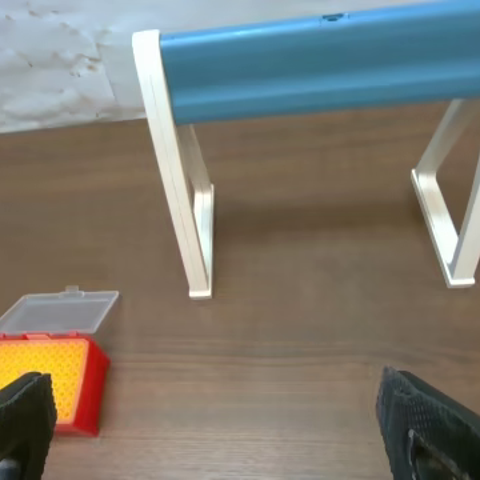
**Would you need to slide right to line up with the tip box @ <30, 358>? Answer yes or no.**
No

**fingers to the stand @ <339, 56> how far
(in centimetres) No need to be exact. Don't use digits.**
Thirty centimetres

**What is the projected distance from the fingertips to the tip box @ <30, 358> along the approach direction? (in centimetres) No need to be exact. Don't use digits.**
Twenty-five centimetres

